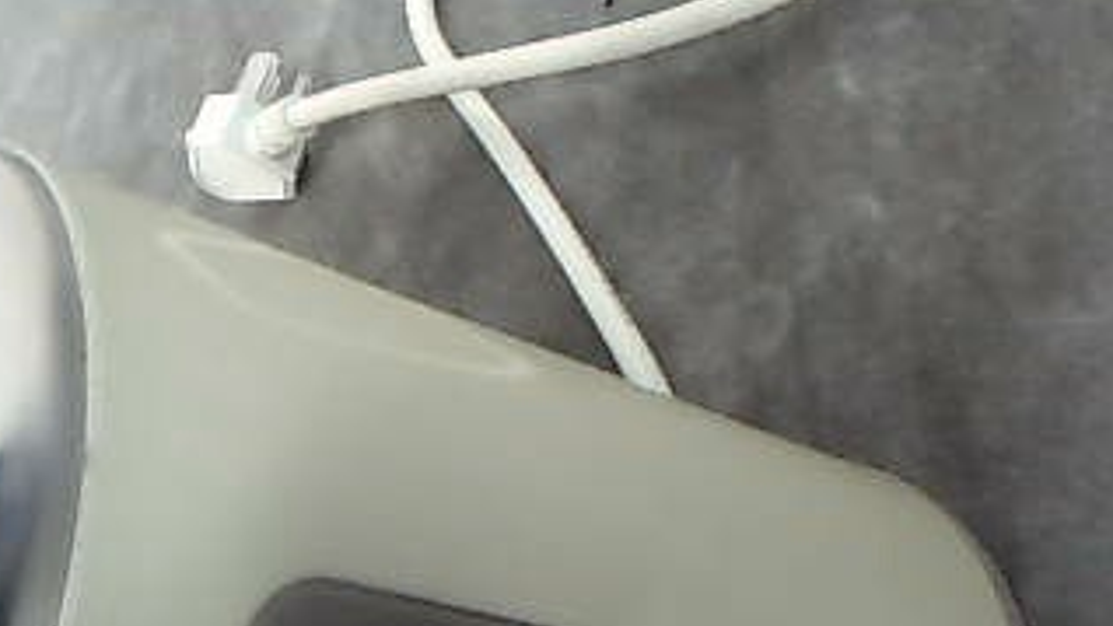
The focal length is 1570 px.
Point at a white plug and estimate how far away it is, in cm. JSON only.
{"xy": [246, 152], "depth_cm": 45.1}
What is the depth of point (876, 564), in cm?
20.5
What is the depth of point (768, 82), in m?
0.314
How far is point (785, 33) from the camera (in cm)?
31.3
